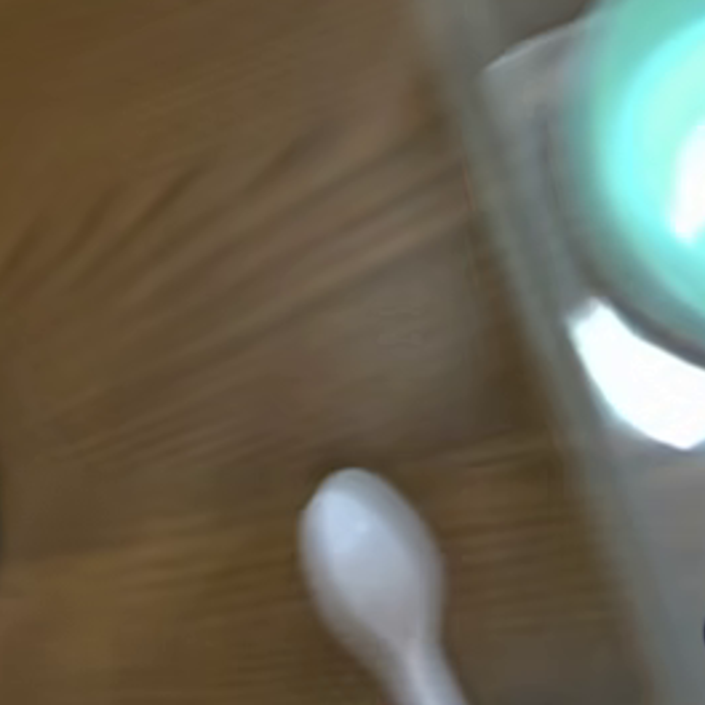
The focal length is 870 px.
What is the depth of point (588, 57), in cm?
21.4
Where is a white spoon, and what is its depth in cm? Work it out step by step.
Pixel: (372, 559)
Opposite edges: (328, 627), (443, 599)
Span in the image = √((443 - 328)² + (627 - 599)²) = 118 px
True span ≈ 3.8 cm
Distance from the camera = focal length · true span / span in the image = 870 · 3.8 / 118 = 28.0 cm
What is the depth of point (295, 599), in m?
0.280
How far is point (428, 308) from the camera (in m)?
0.282
